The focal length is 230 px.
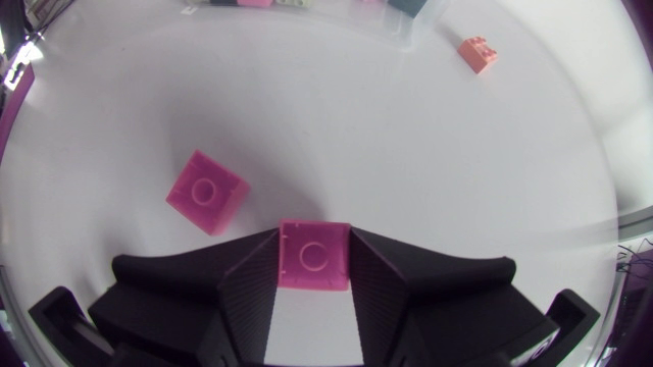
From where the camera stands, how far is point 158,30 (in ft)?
0.52

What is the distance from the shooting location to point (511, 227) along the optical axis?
132mm

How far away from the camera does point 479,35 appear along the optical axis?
0.640 feet

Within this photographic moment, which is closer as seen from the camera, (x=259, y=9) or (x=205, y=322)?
(x=205, y=322)

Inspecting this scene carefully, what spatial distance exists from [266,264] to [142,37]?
247 millimetres

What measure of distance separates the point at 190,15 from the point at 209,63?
0.09 meters

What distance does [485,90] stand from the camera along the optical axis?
166mm

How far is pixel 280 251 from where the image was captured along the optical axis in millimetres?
100

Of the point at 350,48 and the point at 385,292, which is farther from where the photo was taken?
the point at 350,48

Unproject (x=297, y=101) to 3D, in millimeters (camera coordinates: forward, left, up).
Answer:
(143, 13, 45)

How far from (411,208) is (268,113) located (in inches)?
4.13

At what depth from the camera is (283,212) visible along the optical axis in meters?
0.12

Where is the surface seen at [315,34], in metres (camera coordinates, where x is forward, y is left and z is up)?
(0.163, 0.001, 0.110)

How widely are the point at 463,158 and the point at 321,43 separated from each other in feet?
0.45

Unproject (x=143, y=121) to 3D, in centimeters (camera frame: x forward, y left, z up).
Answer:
(13.2, 12.7, 3.7)

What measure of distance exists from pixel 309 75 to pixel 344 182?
77mm

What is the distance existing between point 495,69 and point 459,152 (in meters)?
0.14

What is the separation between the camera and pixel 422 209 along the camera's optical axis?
0.428 feet

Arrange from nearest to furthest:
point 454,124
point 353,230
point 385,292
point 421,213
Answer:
point 385,292 → point 353,230 → point 421,213 → point 454,124

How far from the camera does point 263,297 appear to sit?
0.07 m

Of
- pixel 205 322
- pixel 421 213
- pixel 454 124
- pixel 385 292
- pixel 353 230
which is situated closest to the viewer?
pixel 205 322

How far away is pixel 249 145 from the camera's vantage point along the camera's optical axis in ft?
0.44

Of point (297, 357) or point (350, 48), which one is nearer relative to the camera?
point (297, 357)
